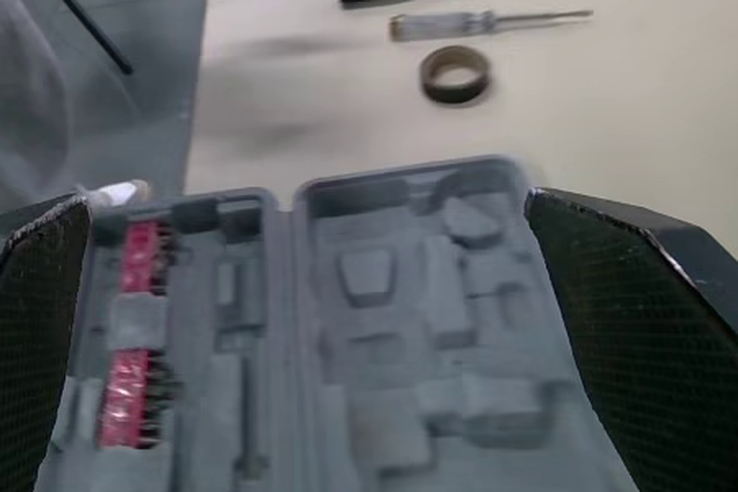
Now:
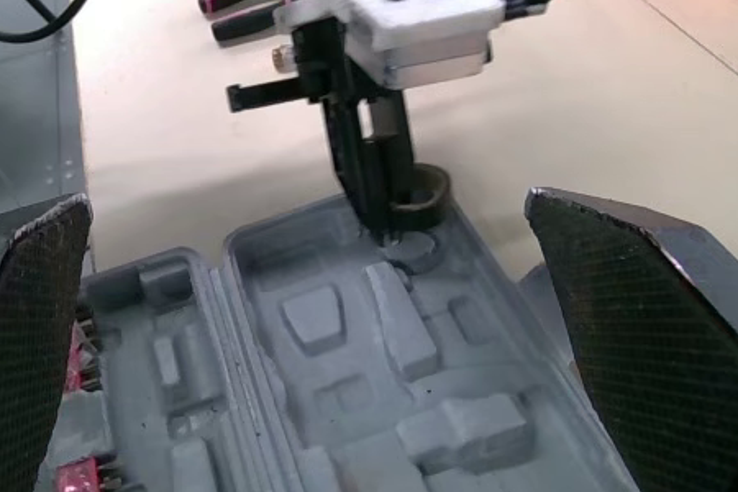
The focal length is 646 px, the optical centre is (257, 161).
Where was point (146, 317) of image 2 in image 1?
[218, 243]
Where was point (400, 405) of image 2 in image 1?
[425, 369]
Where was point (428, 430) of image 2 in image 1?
[444, 396]
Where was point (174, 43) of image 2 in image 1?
out of view
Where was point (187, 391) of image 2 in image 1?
[239, 313]
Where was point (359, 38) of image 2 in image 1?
moved
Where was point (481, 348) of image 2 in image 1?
[518, 335]
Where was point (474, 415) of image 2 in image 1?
[492, 393]
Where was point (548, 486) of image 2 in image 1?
[549, 475]
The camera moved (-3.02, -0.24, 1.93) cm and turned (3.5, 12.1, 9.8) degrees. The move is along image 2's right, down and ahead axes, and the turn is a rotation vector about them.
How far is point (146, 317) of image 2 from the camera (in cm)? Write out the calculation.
Same point in image 1: (218, 243)
Lens distortion: small
Without the rotation = (218, 243) rotated by (-3.5, -12.1, -9.8) degrees = (96, 305)
Disparity in x = 96 - 146 = -50 px
Pixels from centre = 96 - 257 = -161 px
Depth = (focal length * move right - pixels from centre * move ahead) / disparity = (646 * (-3.02) - (-161) * 1.93) / (-50) = (-1950.92 - (-310.73)) / (-50) = -1640.19 / (-50) = 32.8 cm
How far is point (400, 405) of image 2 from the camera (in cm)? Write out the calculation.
Same point in image 1: (425, 369)
Lens distortion: small
Without the rotation = (425, 369) rotated by (-3.5, -12.1, -9.8) degrees = (323, 385)
Disparity in x = 323 - 400 = -77 px
Pixels from centre = 323 - 257 = 66 px
Depth = (focal length * move right - pixels from centre * move ahead) / disparity = (646 * (-3.02) - 66 * 1.93) / (-77) = (-1950.92 - 127.38) / (-77) = -2078.3 / (-77) = 27.0 cm
